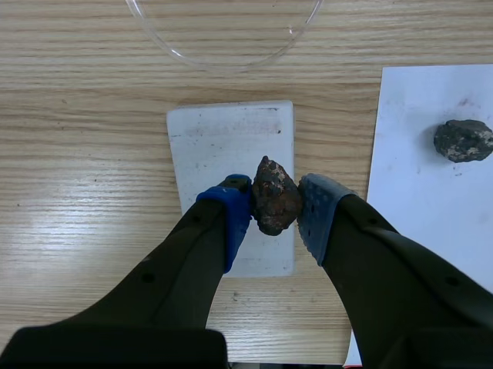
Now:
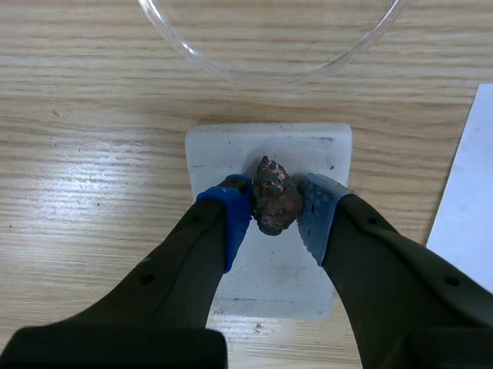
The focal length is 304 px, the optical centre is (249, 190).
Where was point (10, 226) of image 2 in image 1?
[18, 205]
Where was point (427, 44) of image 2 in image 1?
[340, 39]
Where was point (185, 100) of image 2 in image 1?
[166, 87]
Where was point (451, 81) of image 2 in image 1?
[362, 66]
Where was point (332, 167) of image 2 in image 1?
[279, 132]
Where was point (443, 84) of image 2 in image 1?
[357, 68]
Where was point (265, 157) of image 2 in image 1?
moved
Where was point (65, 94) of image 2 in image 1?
[72, 86]
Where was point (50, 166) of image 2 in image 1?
[57, 147]
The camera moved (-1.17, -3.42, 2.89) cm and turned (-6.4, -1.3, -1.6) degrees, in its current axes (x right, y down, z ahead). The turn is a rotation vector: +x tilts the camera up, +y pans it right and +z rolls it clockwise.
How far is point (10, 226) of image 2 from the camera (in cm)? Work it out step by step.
Same point in image 1: (18, 205)
Lens distortion: small
With the camera's turn undone = (18, 205) rotated by (6.4, 1.3, 1.6) degrees = (28, 165)
Disparity in y = 165 - 226 = -61 px
Pixels from centre = 165 - 190 = -25 px
Depth = (focal length * move down - pixels from centre * move ahead) / disparity = (304 * (-3.42) - (-25) * 2.89) / (-61) = (-1039.68 - (-72.25)) / (-61) = -967.43 / (-61) = 15.9 cm
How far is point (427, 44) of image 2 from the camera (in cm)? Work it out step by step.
Same point in image 1: (340, 39)
Lens distortion: small
With the camera's turn undone = (340, 39) rotated by (6.4, 1.3, 1.6) degrees = (359, -4)
Disparity in x = 359 - 427 = -68 px
Pixels from centre = 359 - 249 = 110 px
Depth = (focal length * move right - pixels from centre * move ahead) / disparity = (304 * (-1.17) - 110 * 2.89) / (-68) = (-355.68 - 317.9) / (-68) = -673.58 / (-68) = 9.9 cm
